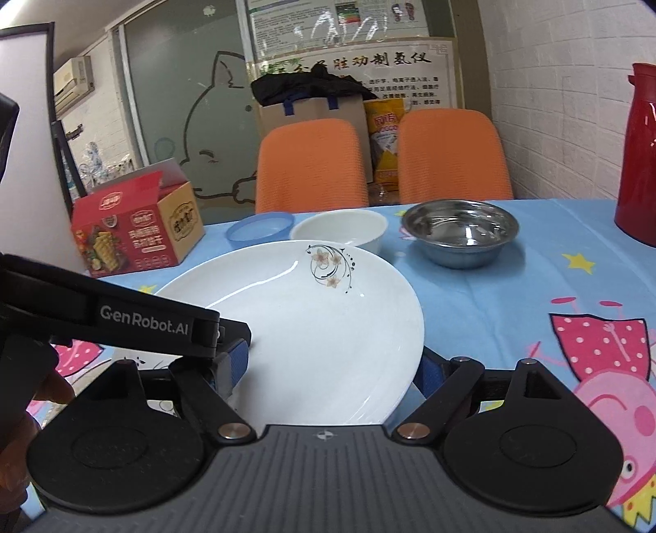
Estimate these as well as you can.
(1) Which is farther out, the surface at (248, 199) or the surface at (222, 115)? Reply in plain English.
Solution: That would be the surface at (248, 199).
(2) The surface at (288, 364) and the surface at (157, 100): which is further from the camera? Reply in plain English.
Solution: The surface at (157, 100) lies farther out.
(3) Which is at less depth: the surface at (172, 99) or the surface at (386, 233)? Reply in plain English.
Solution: The surface at (386, 233).
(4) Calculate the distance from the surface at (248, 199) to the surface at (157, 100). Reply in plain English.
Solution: About 2.7 ft.
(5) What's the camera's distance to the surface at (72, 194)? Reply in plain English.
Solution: Close to 1.9 ft.
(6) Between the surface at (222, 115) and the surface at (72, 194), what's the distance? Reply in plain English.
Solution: Around 3.2 ft.
